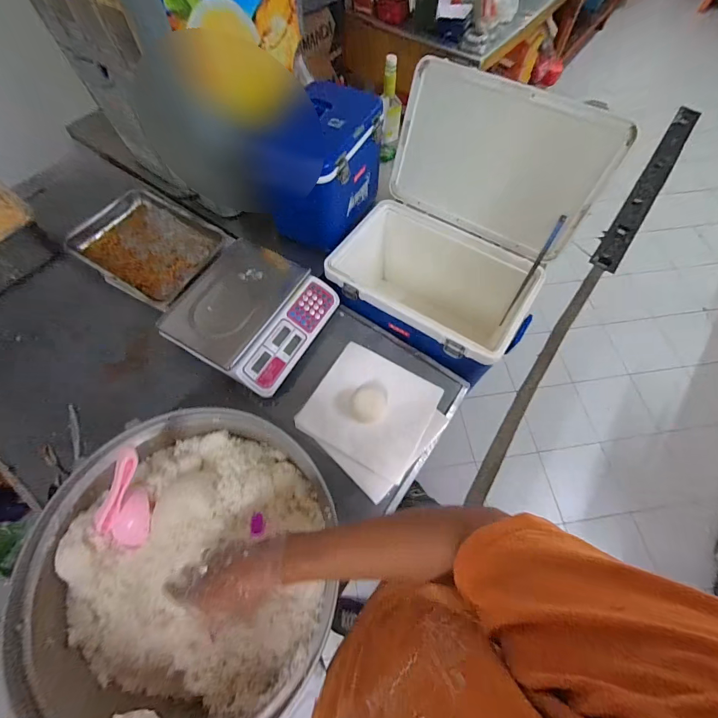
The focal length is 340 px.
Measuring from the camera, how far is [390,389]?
81.4 centimetres

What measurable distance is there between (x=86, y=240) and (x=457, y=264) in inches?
44.66

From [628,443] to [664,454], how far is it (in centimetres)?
14.4

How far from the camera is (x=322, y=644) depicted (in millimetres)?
459

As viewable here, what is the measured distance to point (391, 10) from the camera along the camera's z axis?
1.51 meters

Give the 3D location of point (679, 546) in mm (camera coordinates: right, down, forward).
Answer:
(1280, 749, 1355)

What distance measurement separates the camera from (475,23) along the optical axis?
1.49 m

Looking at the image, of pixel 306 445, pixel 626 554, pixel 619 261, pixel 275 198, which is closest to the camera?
pixel 306 445

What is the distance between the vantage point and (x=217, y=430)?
0.64 metres

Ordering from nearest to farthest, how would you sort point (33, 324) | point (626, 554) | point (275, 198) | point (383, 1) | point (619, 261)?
point (275, 198) → point (33, 324) → point (626, 554) → point (383, 1) → point (619, 261)

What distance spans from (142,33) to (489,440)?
66.88 inches

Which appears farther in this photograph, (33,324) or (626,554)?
(626,554)

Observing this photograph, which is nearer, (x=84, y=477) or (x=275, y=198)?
(x=84, y=477)

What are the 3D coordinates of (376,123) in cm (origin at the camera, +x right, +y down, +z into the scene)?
(4.4, -57.9, 83.3)

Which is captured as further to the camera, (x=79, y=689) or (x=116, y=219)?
(x=116, y=219)

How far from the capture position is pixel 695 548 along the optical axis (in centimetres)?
135.0

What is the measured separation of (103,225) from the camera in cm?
101.2

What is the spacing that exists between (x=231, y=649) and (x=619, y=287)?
2.41 m

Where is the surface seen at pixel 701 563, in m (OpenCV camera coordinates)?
(1.345, 0.801, 1.331)

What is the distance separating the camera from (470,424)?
5.197 ft

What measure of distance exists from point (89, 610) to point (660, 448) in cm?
205.8

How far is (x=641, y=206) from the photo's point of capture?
2.15 metres

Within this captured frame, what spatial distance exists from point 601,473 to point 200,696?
166.3cm
